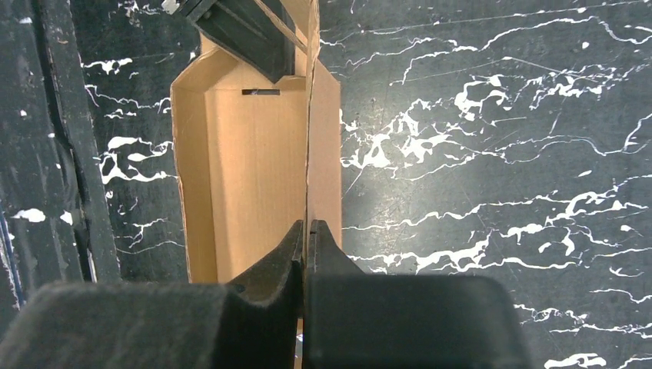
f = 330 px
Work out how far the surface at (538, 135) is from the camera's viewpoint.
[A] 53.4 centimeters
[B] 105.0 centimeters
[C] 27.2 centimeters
C
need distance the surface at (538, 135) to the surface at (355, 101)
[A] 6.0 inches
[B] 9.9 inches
A
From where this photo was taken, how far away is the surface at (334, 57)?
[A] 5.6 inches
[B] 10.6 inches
B
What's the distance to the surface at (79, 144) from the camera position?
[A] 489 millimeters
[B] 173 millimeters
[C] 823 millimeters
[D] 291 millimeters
D
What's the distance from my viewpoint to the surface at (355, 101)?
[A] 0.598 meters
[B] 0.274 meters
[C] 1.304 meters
B
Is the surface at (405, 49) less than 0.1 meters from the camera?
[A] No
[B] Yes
A
